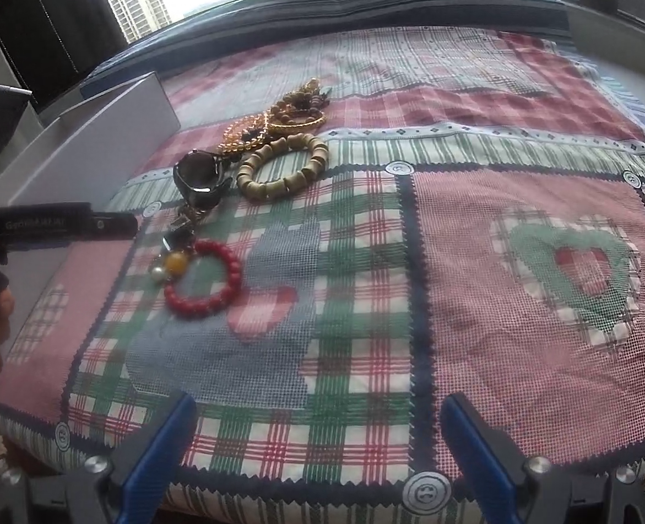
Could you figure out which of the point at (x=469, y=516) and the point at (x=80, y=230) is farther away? the point at (x=80, y=230)
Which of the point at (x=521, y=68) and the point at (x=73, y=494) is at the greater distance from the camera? the point at (x=521, y=68)
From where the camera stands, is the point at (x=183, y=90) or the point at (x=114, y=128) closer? the point at (x=114, y=128)
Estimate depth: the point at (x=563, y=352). 15.4 centimeters
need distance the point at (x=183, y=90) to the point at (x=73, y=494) 70.7 centimeters
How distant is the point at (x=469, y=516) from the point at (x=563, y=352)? 10.5 centimeters
